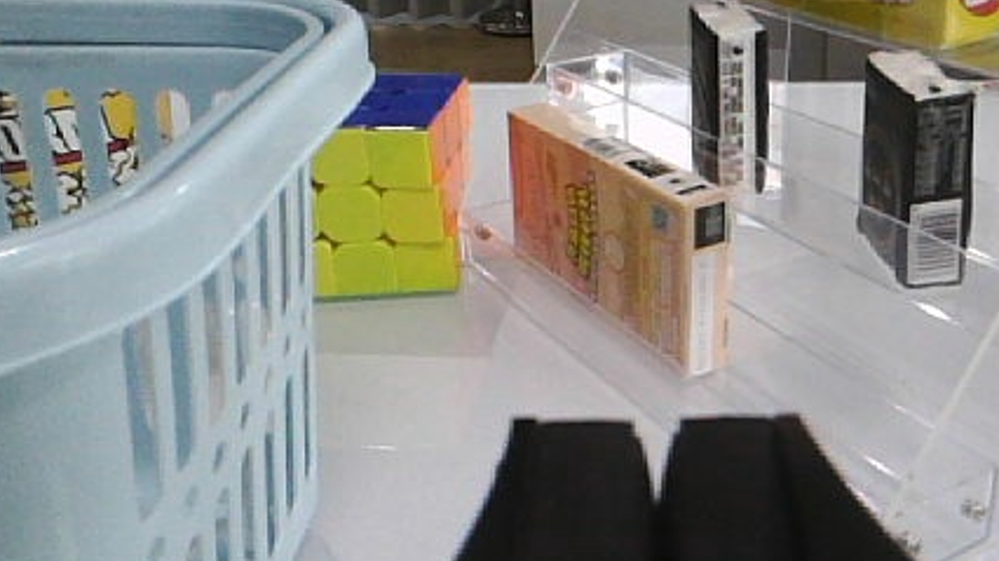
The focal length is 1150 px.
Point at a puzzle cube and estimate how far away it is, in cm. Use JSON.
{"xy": [390, 172], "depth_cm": 55.5}
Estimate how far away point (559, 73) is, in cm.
61.8
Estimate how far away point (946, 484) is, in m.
0.440
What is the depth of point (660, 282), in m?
0.496
